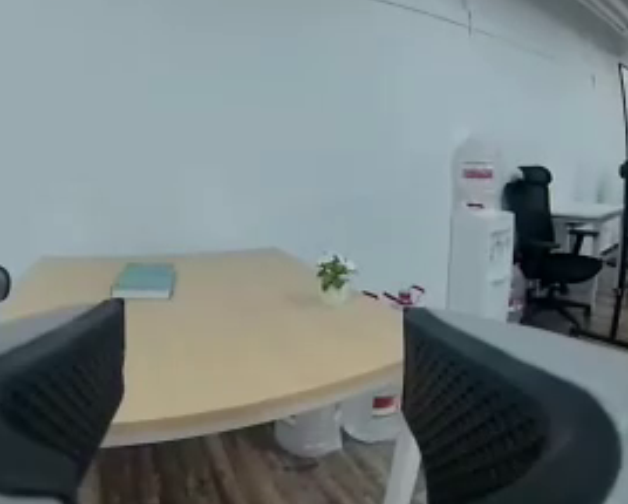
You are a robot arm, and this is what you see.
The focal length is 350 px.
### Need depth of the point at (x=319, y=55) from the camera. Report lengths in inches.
Looks like 62.3 inches.

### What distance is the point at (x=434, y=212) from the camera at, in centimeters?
Maybe 217.4 centimeters.

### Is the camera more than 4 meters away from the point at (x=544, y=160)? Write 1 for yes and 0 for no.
0

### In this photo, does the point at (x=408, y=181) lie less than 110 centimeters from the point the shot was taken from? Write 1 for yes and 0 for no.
0

